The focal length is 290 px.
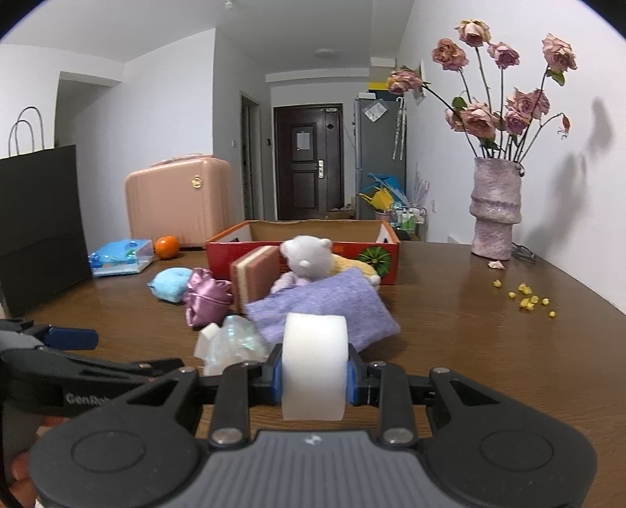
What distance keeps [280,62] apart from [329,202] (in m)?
2.559

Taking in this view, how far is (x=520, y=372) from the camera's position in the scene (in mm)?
240

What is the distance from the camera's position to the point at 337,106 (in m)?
4.256

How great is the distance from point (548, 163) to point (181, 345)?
0.935 metres

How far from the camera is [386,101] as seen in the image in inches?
105.11

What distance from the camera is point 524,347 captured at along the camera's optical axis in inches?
11.01

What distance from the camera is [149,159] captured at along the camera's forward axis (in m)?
2.760

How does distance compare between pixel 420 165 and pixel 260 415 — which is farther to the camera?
pixel 420 165

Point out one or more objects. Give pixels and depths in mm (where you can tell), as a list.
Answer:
- wooden table (469, 332): 325 mm
- black paper bag (39, 231)
- white foam round (313, 363): 118 mm

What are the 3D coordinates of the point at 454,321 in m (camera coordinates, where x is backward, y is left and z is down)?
(-0.353, -0.186, 0.052)

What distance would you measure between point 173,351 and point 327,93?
5063 mm

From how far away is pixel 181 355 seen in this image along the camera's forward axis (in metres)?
0.296

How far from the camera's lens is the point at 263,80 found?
385.8 cm

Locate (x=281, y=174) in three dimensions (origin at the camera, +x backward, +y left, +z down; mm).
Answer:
(-4847, 573, -1902)

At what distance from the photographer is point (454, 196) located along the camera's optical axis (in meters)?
1.469

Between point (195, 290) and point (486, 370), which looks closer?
point (486, 370)

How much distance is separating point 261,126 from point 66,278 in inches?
169.69

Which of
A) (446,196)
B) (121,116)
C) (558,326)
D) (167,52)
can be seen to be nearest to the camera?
(558,326)
